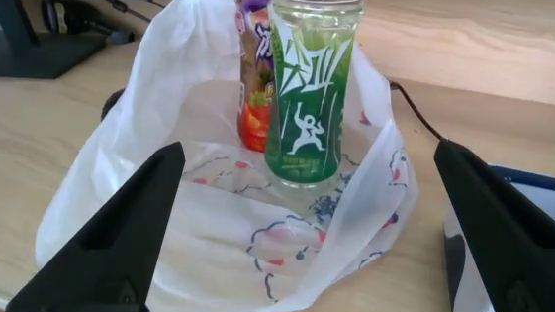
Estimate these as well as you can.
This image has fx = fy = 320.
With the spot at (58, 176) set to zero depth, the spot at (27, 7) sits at 29.3 centimetres.
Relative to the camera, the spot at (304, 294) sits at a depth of 20.8 centimetres.
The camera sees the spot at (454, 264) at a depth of 22.7 centimetres.
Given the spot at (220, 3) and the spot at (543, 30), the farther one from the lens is the spot at (543, 30).
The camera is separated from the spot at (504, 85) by 50.5 centimetres.
